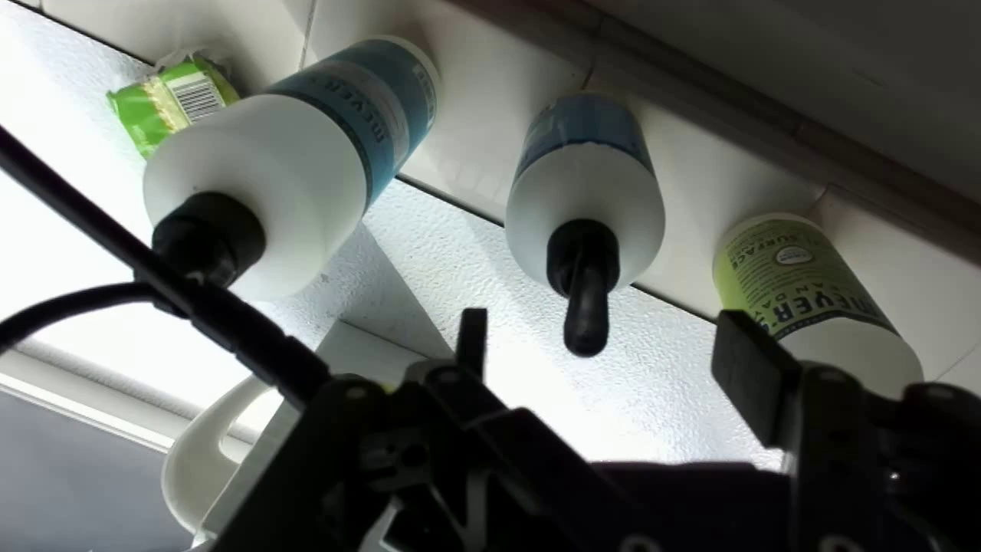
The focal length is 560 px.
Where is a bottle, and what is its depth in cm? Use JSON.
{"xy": [264, 181], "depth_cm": 17.2}
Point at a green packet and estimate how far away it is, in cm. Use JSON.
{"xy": [162, 104], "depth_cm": 32.5}
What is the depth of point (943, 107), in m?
0.385
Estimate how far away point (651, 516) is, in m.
0.075
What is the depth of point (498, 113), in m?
0.326
